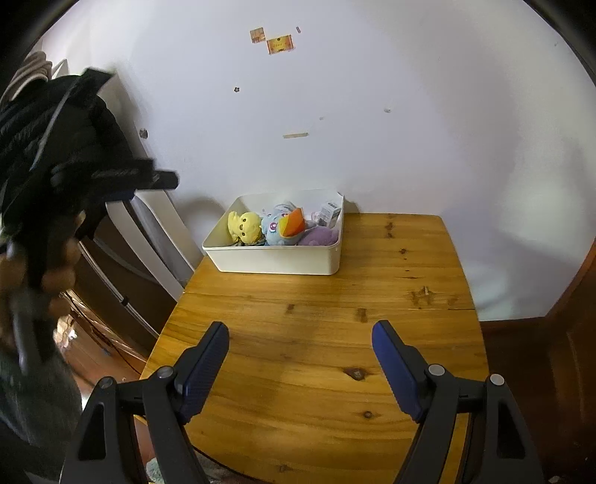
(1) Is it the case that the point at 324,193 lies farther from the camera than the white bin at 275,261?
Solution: yes
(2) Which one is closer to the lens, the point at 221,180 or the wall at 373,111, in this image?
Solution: wall at 373,111
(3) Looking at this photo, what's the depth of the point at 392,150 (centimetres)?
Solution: 49.7
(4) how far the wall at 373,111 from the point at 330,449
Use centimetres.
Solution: 65.2
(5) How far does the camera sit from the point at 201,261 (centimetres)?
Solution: 57.3
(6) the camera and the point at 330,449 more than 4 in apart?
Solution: yes
